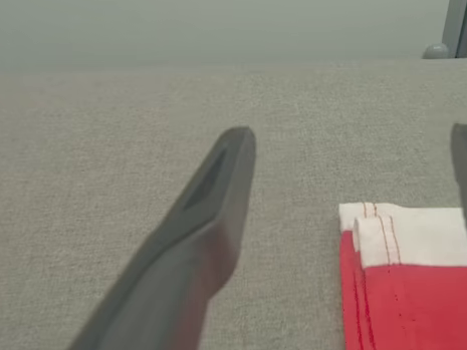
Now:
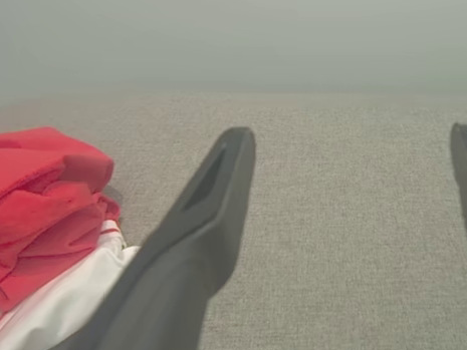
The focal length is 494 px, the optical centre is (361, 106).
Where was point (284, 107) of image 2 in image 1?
[137, 89]
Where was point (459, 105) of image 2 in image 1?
[373, 74]
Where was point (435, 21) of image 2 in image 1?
out of view
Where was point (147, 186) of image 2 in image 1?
out of view
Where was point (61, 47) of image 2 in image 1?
out of view
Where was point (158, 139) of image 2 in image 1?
out of view
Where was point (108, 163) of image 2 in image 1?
out of view
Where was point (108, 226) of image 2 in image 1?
out of view
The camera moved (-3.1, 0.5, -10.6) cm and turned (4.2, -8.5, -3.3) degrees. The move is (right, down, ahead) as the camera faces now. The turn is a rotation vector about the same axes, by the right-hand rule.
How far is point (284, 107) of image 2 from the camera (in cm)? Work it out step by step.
In image 1: (137, 89)
Lens distortion: small
Corrected for the turn = (137, 89) rotated by (-4.2, 8.5, 3.3) degrees = (221, 115)
Parallax in x = 221 − 284 = -63 px
Pixels from centre = 221 − 361 = -140 px
Depth = (focal length × move right − pixels from centre × move ahead) / parallax = (494 × (-3.1) − (-140) × (-10.6)) / (-63) = (-1531.4 − 1484) / (-63) = -3015.4 / (-63) = 47.9 cm
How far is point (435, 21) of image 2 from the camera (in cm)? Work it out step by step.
In image 1: out of view, so can't triangulate
Estimated depth ≈ 75.0 cm
